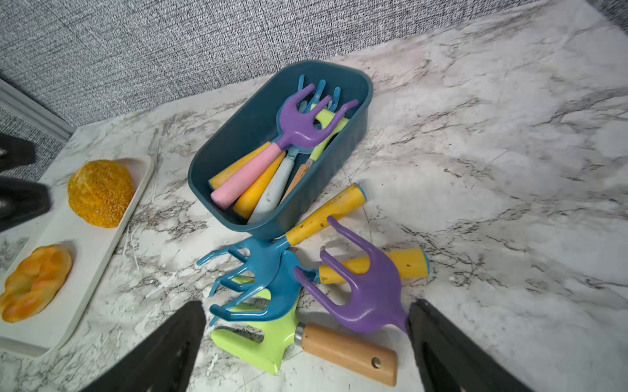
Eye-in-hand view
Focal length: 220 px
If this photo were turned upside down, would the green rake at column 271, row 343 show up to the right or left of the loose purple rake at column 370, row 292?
Right
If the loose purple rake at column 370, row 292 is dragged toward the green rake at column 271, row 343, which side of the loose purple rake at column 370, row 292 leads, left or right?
Left
